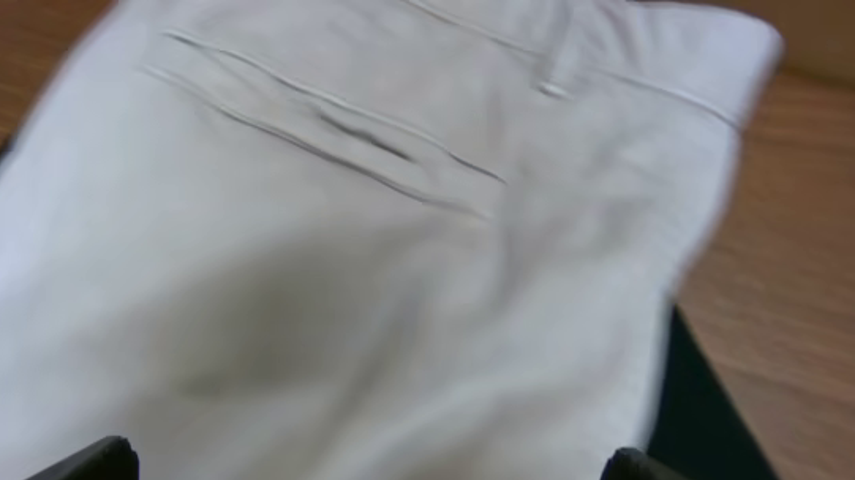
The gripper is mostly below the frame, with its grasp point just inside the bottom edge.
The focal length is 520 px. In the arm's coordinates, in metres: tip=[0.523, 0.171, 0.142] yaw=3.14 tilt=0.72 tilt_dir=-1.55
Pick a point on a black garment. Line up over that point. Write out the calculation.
Black garment: at (704, 444)
Going straight down, the gripper lands at: (375, 450)
Gap right in the image ≈ 0.146 m
Gap up in the image ≈ 0.000 m
Image right, in the arm's axes = (cos(yaw), sin(yaw)) = (cos(3.14), sin(3.14)) = (-1.000, 0.002)
Image up, in the arm's axes = (-sin(yaw), cos(yaw)) = (-0.002, -1.000)
Move = gap right × image right + gap up × image up = 0.146 × (-1.000, 0.002) + 0.000 × (-0.002, -1.000) = (-0.146, 0.000) m
Goal = tip + move = (0.523, 0.171) + (-0.146, 0.000) = (0.377, 0.171) m
Distance to move = √((-0.146)² + 0.000²) = 0.146 m
Lined up already (within 0.02 m)? 0.146 ≥ 0.02, so no
